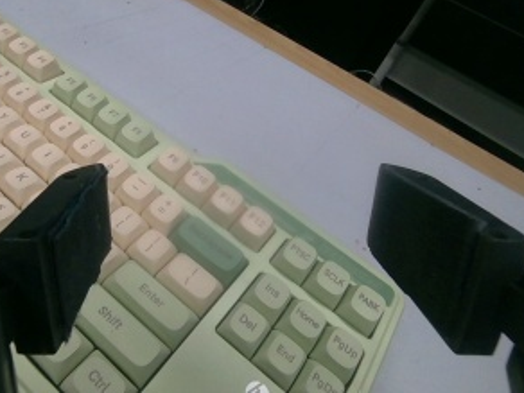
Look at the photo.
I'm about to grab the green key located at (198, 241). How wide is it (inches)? 0.6
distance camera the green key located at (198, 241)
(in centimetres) 18.7
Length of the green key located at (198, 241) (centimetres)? 3.5
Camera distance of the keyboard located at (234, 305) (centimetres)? 17.8
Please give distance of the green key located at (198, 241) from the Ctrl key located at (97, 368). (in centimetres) 6.9
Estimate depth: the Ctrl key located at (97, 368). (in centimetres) 14.3
